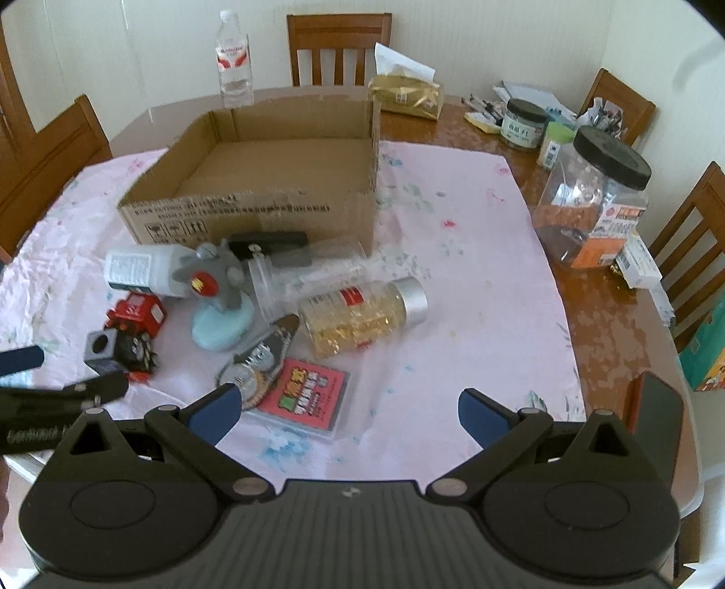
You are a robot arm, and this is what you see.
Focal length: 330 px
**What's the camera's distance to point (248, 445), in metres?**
0.219 metres

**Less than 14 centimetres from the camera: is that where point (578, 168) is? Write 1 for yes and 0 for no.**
0

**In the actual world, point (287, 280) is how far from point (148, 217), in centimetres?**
16.1 centimetres

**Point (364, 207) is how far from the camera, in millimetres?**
262 millimetres

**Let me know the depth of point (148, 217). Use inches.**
10.6 inches

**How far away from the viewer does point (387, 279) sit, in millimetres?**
302 millimetres

